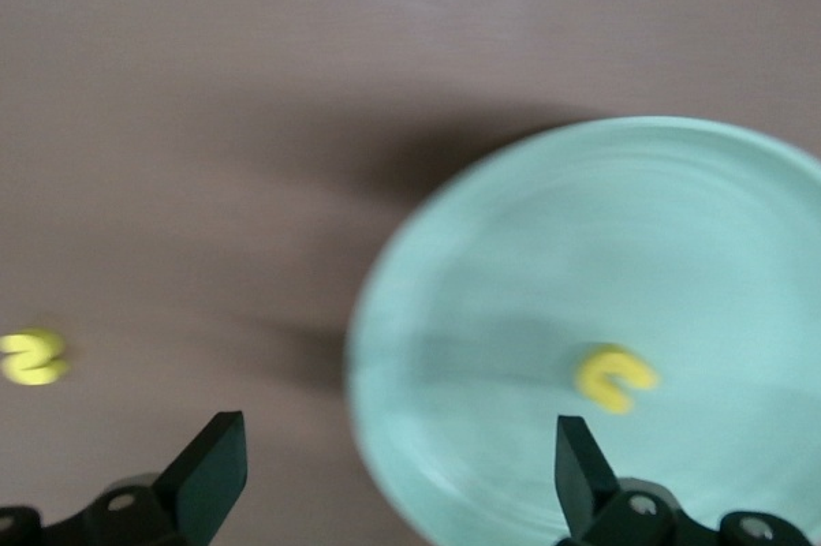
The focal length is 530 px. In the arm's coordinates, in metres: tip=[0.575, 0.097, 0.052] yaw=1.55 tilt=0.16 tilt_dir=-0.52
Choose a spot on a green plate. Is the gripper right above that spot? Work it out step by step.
Green plate: pixel (711, 247)
Where the gripper would land: (420, 358)
Offset right in the image ≈ 0.107 m
Offset up in the image ≈ 0.045 m
Image right, in the arm's axes = (cos(yaw), sin(yaw)) = (cos(1.55), sin(1.55)) = (0.021, 1.000)
Image up, in the arm's axes = (-sin(yaw), cos(yaw)) = (-1.000, 0.021)
Move = offset right · image right + offset up · image up = 0.107 · (0.021, 1.000) + 0.045 · (-1.000, 0.021) = (-0.043, 0.108) m
Target = tip + move = (0.575, 0.097) + (-0.043, 0.108) = (0.532, 0.205) m
Distance to move = √((-0.043)² + 0.108²) = 0.116 m
Lined up (within 0.02 m)? 0.116 ≥ 0.02, so no
